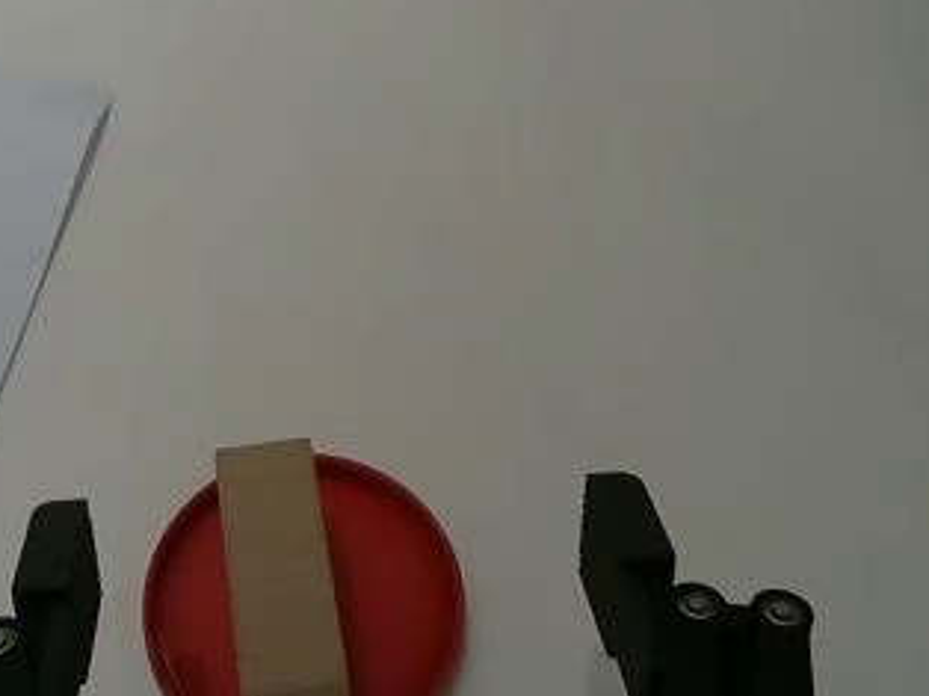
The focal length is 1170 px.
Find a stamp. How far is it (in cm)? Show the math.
Pixel: (285, 587)
Edge pixels: (233, 597), (332, 583)
Span in pixels = √((332 - 233)² + (597 - 583)²) = 100 px
Physical span ≈ 1.7 cm
Distance = focal length · physical span / span in pixels = 1170 · 1.7 / 100 = 19.9 cm
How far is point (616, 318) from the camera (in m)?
0.280
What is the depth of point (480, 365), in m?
0.273
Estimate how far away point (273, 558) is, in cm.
20.4
